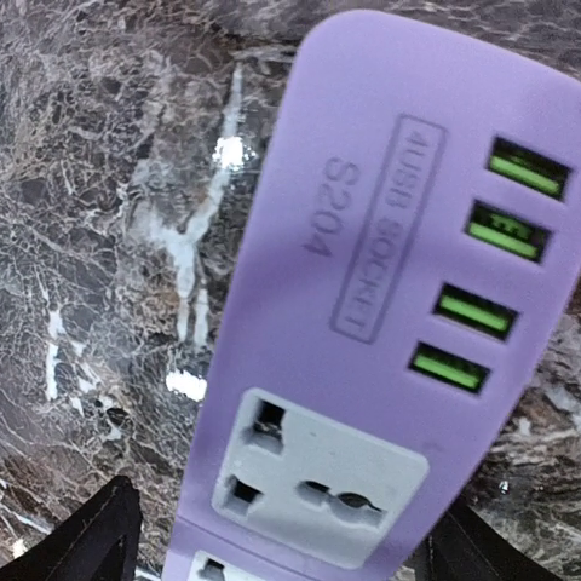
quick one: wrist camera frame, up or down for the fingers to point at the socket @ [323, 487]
Up.

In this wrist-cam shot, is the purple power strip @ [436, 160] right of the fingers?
Yes.

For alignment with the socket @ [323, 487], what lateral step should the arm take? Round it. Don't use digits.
Right by one centimetre.

